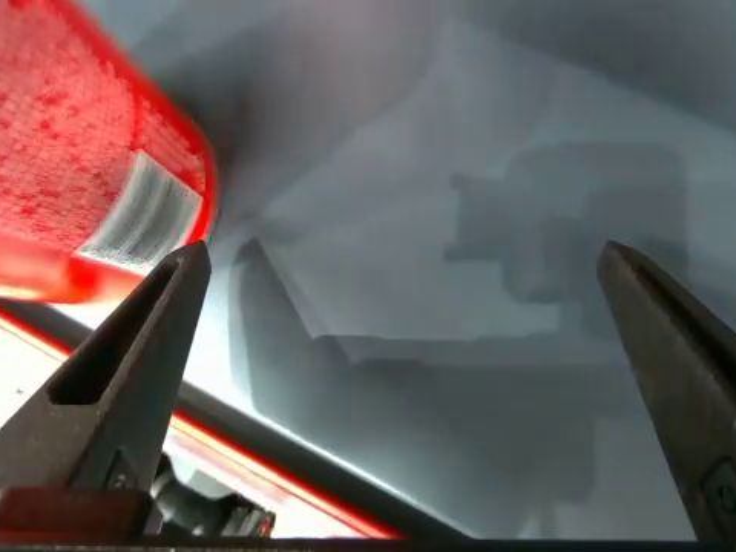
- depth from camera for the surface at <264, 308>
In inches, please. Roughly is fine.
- around 6 inches
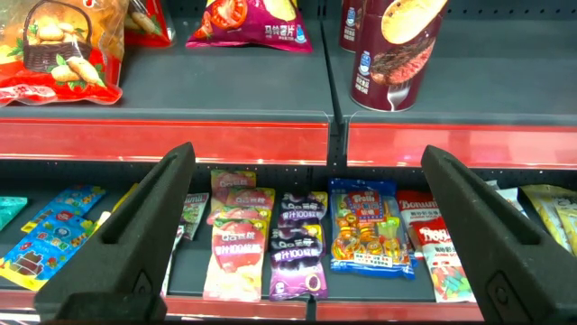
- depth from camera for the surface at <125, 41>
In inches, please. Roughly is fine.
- around 16 inches
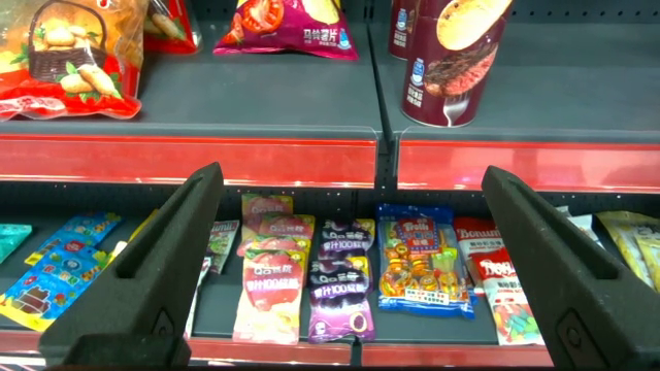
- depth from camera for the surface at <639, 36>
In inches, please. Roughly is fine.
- around 18 inches
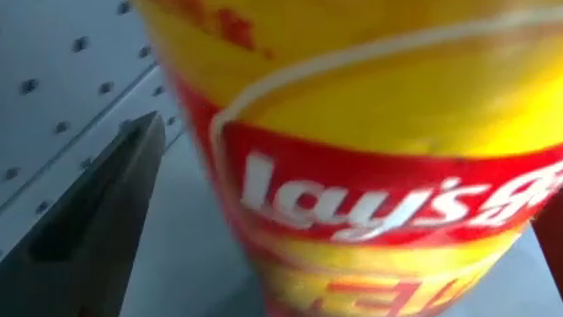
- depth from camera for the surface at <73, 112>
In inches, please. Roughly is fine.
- around 8 inches
